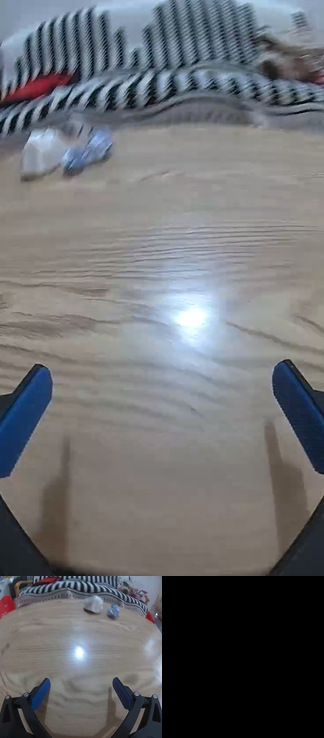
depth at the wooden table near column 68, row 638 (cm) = 16.9
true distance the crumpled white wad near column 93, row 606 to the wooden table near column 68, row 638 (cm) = 15.6
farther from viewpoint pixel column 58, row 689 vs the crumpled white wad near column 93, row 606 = crumpled white wad near column 93, row 606
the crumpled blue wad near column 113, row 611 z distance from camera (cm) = 23.1
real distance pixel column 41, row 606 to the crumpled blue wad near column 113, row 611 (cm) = 30.2
